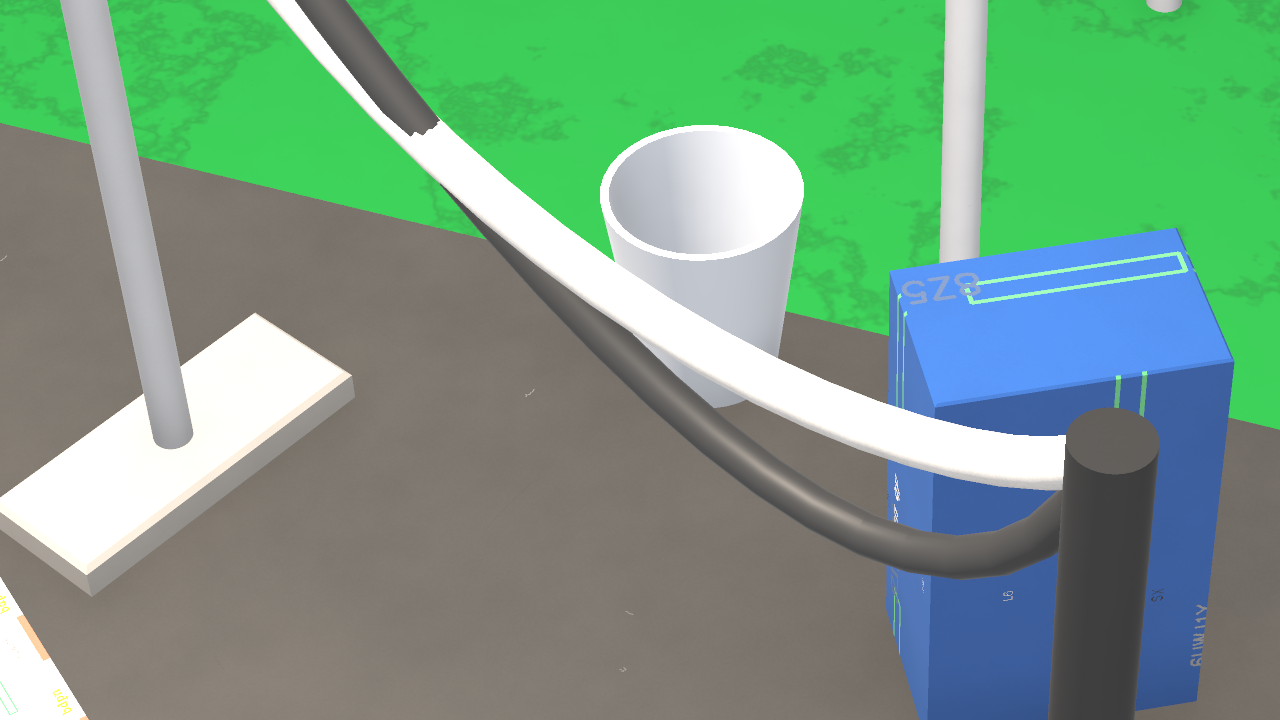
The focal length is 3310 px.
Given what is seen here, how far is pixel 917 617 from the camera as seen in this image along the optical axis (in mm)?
1039

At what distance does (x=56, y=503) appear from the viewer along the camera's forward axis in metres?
1.134

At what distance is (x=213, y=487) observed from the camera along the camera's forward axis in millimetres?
1143

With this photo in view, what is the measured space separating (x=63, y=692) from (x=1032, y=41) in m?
1.604

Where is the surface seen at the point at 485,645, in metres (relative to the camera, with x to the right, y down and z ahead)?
(-0.051, 0.095, 1.099)

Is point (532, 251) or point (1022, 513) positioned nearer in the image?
point (532, 251)

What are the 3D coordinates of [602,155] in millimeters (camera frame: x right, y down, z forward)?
(-28, -155, 2501)

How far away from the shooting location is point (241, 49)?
8.571ft

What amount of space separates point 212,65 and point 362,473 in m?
1.486

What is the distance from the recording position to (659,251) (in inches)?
43.83

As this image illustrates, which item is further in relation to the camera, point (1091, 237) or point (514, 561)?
point (1091, 237)

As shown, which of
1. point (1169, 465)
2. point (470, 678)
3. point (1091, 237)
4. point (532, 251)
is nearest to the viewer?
point (532, 251)

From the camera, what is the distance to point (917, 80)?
8.357 ft

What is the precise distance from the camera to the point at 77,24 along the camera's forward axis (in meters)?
1.019

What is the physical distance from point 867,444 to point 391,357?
38.6cm

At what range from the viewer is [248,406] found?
1163mm

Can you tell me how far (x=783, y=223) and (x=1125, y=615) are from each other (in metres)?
0.335
